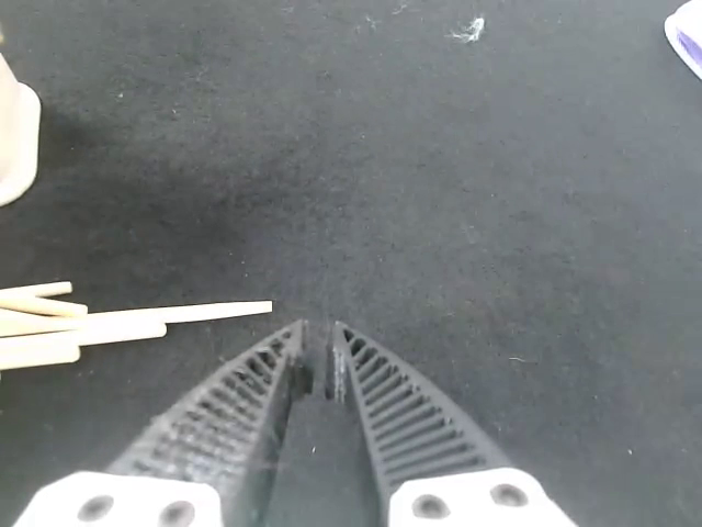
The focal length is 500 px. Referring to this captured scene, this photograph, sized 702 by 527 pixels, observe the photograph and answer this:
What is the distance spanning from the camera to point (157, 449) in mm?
87

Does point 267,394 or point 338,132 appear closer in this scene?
point 267,394

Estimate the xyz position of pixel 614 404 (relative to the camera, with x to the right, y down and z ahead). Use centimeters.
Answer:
(9.8, 5.4, 18.2)

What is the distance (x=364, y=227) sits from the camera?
0.210 metres

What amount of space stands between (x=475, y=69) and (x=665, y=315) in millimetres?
148

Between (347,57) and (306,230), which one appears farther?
(347,57)

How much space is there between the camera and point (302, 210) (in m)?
0.213

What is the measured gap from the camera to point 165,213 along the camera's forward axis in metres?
0.208

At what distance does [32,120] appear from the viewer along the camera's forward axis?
0.731 feet

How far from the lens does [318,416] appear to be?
0.562 feet

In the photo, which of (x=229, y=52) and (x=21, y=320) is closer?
(x=21, y=320)

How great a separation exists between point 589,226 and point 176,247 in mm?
175

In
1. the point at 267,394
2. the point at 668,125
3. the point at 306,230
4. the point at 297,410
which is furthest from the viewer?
the point at 668,125

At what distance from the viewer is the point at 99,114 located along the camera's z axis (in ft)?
0.757

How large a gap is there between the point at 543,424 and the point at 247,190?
0.148m

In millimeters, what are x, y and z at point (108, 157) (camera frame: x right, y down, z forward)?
(-104, -43, 219)

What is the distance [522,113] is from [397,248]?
0.102m

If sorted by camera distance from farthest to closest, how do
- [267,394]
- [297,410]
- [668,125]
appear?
[668,125] > [297,410] > [267,394]

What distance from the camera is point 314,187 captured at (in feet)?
0.718

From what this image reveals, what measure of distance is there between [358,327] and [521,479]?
0.372 feet

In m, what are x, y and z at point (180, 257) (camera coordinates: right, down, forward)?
(-0.065, 0.000, 0.198)

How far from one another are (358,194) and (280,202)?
34 millimetres

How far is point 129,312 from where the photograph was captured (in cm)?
18.6
